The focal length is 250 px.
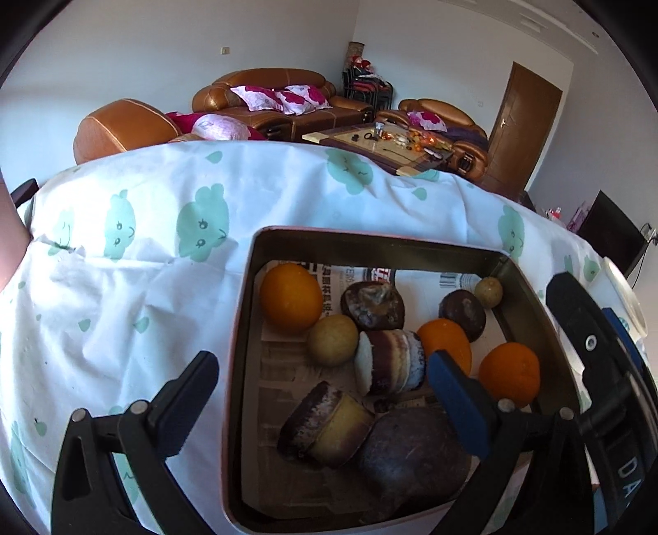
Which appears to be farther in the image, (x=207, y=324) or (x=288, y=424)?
(x=207, y=324)

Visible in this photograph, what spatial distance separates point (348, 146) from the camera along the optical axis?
1.33m

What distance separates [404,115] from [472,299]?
3.49 metres

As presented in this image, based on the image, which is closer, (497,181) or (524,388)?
(524,388)

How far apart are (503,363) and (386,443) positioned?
0.09m

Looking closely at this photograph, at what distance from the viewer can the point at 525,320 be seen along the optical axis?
0.14 m

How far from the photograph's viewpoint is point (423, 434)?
75 mm

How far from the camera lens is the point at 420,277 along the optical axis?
18.4 cm

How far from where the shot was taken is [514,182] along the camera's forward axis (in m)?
2.97

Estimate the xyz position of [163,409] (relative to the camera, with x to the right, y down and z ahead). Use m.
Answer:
(-0.049, 0.040, 0.059)

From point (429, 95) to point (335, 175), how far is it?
13.773ft

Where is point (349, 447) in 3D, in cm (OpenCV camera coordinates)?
(1.1, 6.6, 8.4)

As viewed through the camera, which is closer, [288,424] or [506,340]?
[288,424]

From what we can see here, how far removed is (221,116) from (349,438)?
1401 mm

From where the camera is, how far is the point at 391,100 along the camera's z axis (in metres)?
3.13

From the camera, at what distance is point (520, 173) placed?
2824 millimetres

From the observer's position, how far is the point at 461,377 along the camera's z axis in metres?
0.08

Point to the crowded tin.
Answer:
(243, 329)
